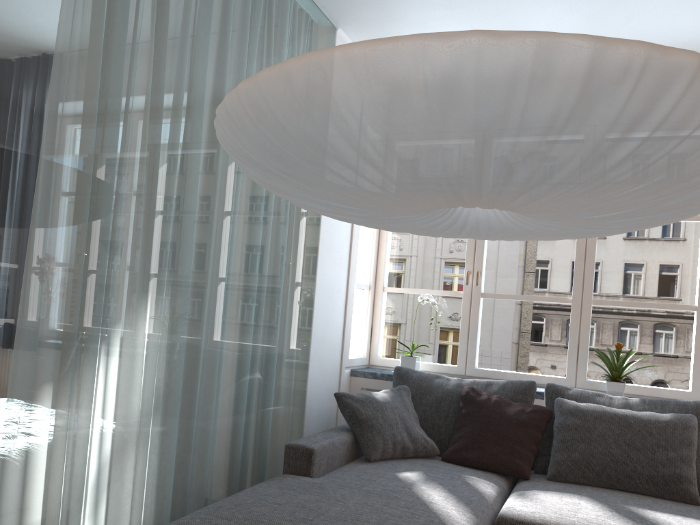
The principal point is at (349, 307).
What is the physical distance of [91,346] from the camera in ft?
6.39

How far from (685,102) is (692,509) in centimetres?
221

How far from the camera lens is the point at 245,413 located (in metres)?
2.84

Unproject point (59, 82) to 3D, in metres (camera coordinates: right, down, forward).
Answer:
(-0.85, -0.66, 1.77)

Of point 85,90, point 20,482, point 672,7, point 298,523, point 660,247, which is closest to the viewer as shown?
point 20,482

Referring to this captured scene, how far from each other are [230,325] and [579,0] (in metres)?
2.30

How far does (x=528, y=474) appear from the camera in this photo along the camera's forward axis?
296 centimetres

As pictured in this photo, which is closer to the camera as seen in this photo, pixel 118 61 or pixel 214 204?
pixel 118 61

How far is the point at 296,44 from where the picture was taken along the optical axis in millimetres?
3033

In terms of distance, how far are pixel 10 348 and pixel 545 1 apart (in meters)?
2.83

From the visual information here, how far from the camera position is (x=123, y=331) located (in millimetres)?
2073

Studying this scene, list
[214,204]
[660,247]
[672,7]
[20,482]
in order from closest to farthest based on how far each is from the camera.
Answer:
[20,482] < [214,204] < [672,7] < [660,247]

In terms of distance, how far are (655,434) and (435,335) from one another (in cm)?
5991

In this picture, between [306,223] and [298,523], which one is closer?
[298,523]

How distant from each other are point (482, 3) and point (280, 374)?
7.04 ft

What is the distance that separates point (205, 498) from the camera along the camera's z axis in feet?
8.48

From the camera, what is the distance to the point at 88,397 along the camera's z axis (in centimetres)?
195

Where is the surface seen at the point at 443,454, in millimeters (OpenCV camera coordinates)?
(489, 770, 3166)

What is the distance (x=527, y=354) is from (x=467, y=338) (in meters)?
56.0

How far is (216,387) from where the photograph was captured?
2601mm

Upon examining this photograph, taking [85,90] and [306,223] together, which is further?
[306,223]

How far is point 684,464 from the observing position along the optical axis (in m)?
2.78

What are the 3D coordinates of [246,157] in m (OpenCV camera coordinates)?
(-0.26, -0.38, 1.52)
